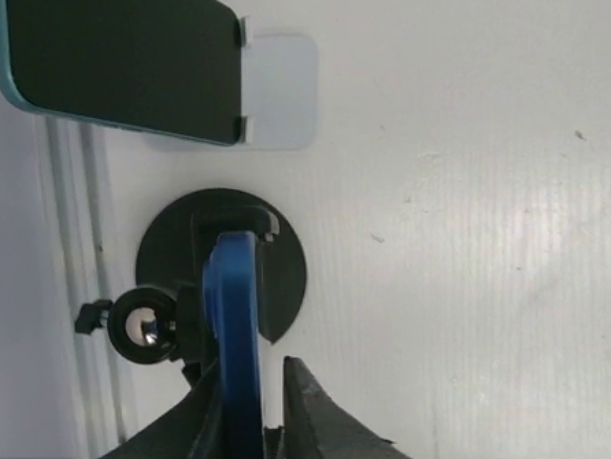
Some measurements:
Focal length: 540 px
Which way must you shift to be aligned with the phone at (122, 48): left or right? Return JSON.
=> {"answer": "left"}
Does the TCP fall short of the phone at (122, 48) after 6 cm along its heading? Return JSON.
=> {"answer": true}
